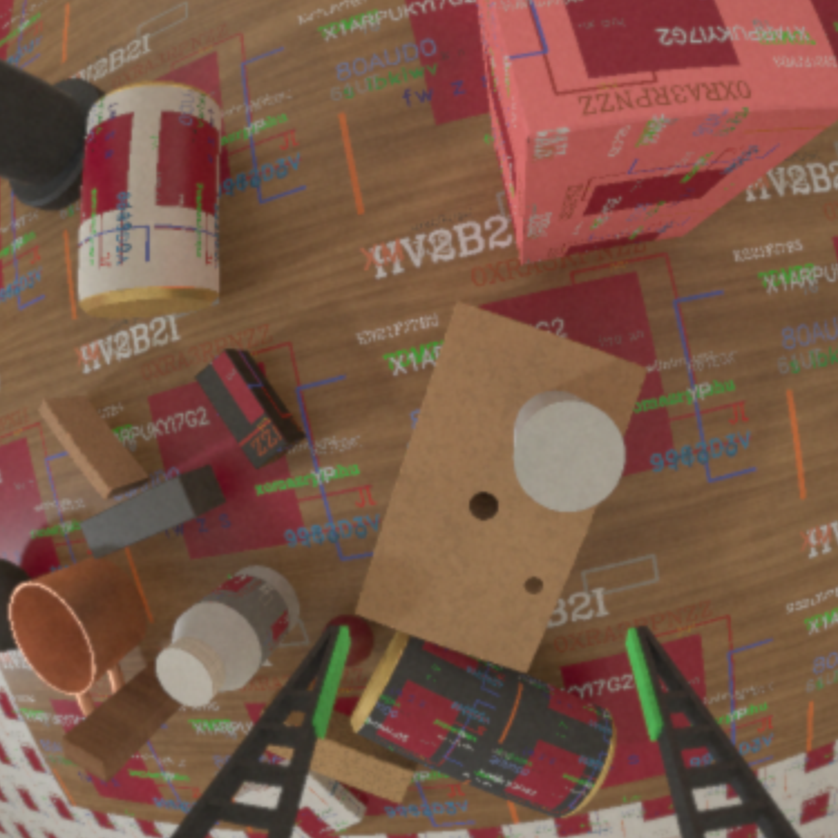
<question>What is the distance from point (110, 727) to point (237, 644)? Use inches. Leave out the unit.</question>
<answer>4.3</answer>
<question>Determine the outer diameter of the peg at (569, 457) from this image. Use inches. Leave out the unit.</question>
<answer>1.3</answer>
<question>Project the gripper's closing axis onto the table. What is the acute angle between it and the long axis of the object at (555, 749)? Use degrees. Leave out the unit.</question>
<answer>28</answer>
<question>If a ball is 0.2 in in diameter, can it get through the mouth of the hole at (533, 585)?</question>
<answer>yep</answer>
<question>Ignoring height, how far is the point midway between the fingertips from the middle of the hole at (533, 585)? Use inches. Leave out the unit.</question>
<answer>1.6</answer>
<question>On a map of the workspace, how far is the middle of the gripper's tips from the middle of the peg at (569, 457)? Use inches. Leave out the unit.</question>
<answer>1.4</answer>
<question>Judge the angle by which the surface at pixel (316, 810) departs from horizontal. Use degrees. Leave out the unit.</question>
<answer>0</answer>
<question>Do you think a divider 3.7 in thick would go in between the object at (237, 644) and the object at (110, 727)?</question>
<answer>nope</answer>
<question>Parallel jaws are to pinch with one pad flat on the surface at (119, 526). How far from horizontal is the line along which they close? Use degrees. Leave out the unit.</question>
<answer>90</answer>
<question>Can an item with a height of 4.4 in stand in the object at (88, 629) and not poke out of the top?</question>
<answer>nope</answer>
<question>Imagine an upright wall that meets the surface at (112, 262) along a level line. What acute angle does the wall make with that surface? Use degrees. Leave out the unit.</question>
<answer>82</answer>
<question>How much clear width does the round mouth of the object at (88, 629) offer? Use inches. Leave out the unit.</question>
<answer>2.8</answer>
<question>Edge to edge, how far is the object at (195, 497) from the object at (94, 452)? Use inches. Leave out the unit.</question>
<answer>0.2</answer>
